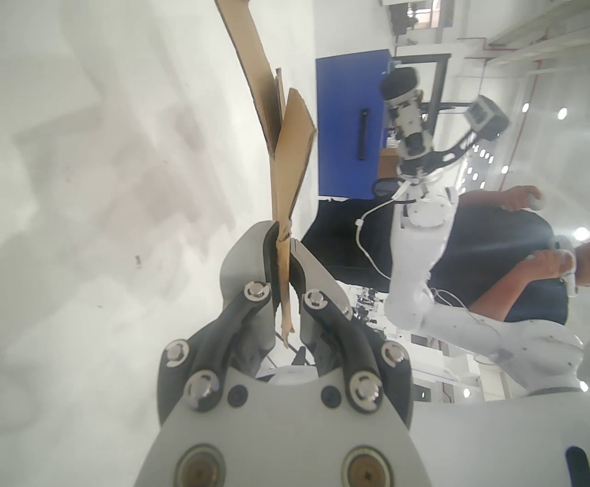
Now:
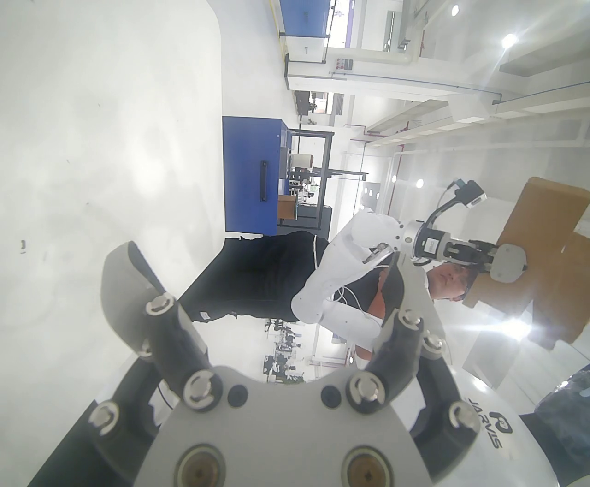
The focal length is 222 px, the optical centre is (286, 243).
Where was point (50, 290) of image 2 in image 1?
[172, 295]
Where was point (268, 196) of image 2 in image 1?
[368, 153]
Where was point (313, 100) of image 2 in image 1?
[413, 13]
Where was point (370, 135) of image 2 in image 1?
[493, 49]
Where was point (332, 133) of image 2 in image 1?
[447, 56]
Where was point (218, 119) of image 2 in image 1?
[311, 65]
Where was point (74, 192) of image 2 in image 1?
[181, 194]
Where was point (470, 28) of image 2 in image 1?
out of view
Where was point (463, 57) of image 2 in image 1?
out of view
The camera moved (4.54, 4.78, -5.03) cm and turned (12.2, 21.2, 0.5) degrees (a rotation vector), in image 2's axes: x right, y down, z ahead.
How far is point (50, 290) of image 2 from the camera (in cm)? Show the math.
In image 1: (172, 295)
Lens distortion: too large to triangulate
Depth by eye ≈ 19.9 cm
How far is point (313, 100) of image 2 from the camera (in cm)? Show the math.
In image 1: (413, 13)
Lens distortion: too large to triangulate
Depth by eye ≈ 649.5 cm
